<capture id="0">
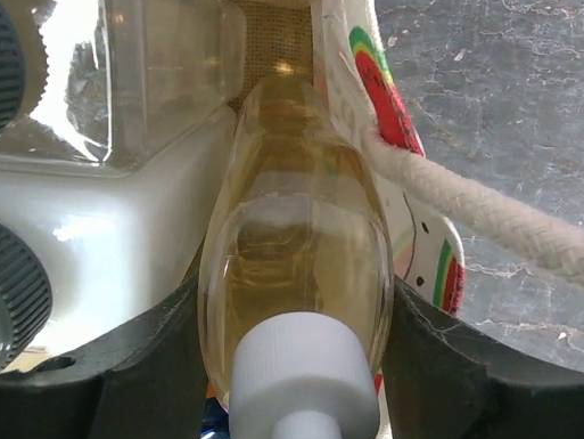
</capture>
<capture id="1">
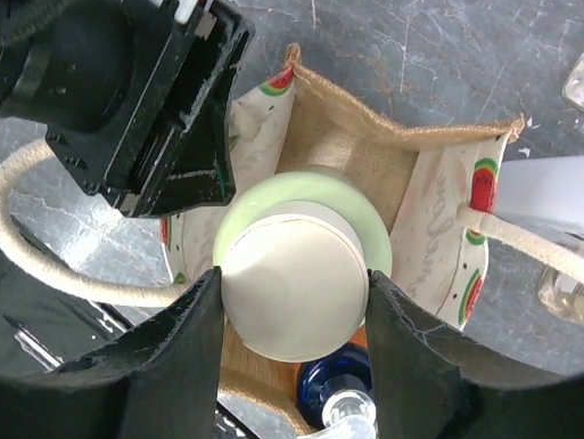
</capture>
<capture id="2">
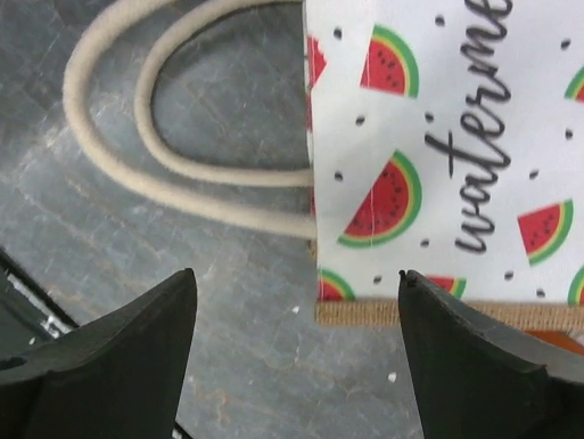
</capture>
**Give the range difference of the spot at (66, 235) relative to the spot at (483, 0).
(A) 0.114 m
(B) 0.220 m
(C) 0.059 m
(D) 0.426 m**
A

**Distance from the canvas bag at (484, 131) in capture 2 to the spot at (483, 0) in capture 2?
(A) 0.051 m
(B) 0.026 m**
A

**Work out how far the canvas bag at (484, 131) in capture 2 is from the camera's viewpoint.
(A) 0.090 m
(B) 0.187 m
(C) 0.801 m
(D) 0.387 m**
B

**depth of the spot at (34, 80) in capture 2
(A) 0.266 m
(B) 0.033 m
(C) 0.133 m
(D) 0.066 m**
A

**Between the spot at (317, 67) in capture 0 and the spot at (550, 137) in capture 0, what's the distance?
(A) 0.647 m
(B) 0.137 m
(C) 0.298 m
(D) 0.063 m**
B

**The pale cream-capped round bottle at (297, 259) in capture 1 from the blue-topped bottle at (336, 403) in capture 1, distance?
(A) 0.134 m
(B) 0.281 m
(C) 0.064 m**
A

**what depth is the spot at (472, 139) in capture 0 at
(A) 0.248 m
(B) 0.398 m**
A

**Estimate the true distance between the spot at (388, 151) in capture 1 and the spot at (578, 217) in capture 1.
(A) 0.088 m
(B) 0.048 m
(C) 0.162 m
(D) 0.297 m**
C

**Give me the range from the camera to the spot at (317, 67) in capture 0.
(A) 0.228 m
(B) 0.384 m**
A

